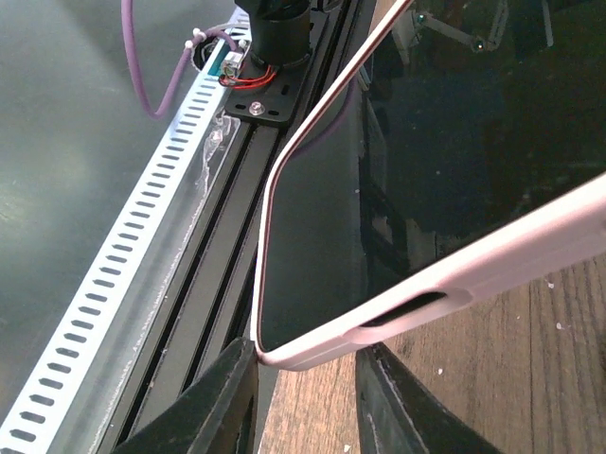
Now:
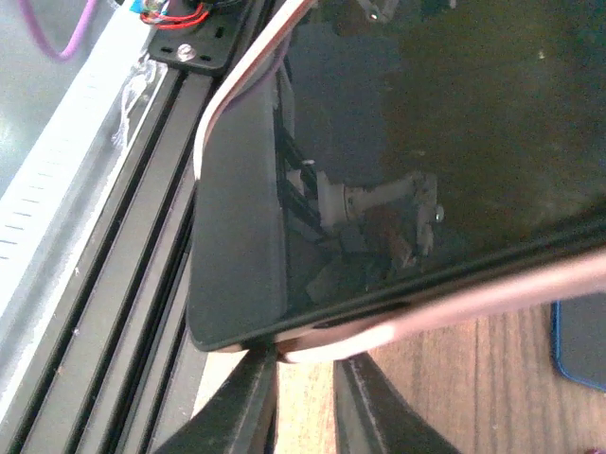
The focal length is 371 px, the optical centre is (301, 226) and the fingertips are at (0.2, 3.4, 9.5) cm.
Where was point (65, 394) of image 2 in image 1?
[156, 405]
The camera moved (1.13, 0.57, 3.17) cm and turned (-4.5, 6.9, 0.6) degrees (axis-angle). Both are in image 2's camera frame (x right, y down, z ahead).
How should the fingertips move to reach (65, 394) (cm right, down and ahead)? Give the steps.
In image 1: (156, 405)
Lens distortion: small
With the camera's turn undone = (156, 405) rotated by (4.5, -6.9, -0.6) degrees = (110, 381)
Shift in x = 110 − 65 = 45 px
Pixels from centre = 110 − 301 = -191 px
Depth = (focal length × move right − pixels from centre × move ahead) / shift = (371 × 1.13 − (-191) × 3.17) / 45 = (419.23 − (-605.47)) / 45 = 1024.7 / 45 = 22.8 cm
Right of the camera ≈ -14.7 cm
Down from the camera ≈ 10.4 cm
Offset = (right, down, depth) − fingertips = (-14.7, 10.4, 22.8) − (0.2, 3.4, 9.5) = (-14.9, 7.0, 13.3) cm
Between the fingers? no
